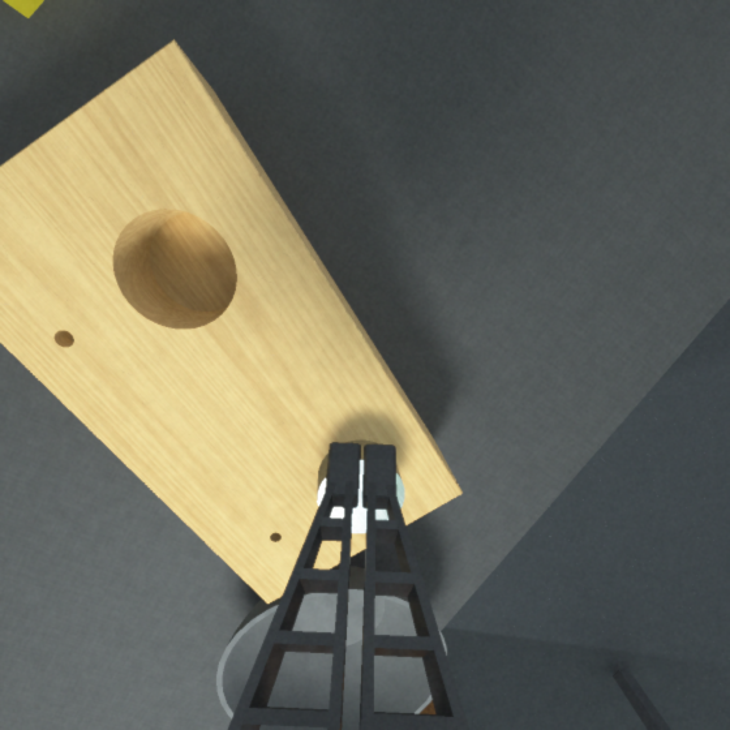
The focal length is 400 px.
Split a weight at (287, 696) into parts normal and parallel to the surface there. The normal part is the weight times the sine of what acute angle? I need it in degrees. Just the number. 32
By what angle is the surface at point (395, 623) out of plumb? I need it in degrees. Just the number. 47
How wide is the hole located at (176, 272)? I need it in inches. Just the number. 1.6
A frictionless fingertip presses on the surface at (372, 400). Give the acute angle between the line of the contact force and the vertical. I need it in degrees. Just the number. 0
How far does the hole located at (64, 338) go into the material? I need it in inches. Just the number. 0.3
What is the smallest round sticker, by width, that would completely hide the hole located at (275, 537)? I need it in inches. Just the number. 0.2
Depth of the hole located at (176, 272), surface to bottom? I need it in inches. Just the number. 1.3
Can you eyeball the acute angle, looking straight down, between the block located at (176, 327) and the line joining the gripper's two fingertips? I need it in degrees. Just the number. 56
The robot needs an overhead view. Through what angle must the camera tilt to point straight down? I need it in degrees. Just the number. 20
